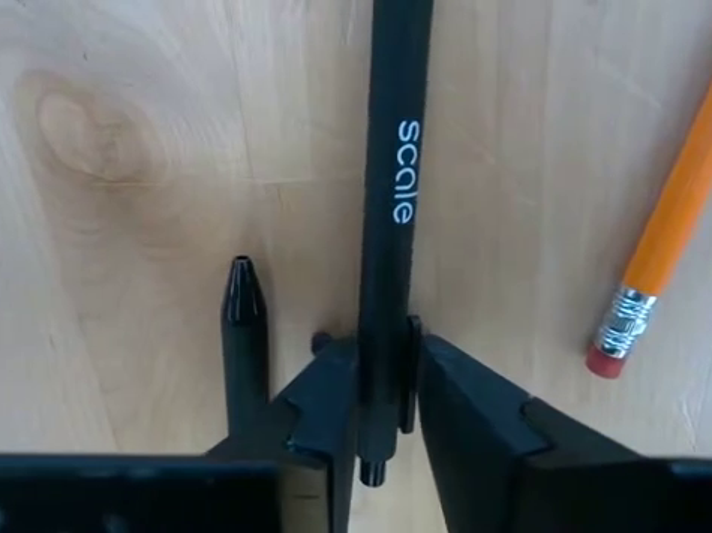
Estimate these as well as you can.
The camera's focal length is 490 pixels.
Q1. If you measured straight from the orange pencil at (693, 177) to the black pen at (388, 162) with a ruler, what would you get? (in cm) No need to be exact. Reply in plain English.
A1. approx 5 centimeters

Q2. Where along the depth axis is the point at (252, 139), counting from the camera? (in cm) No need to be exact. Reply in plain English.
A2. About 8 centimeters from the camera.

Q3. If I'm looking through this camera, how far away is the point at (330, 464)? (in cm) No need to be exact. Reply in plain English.
A3. It's 6 centimeters away.

Q4. For this image, determine the depth of the black pen at (388, 162). (in cm) No need to be exact. Reply in plain English.
A4. Roughly 8 centimeters.

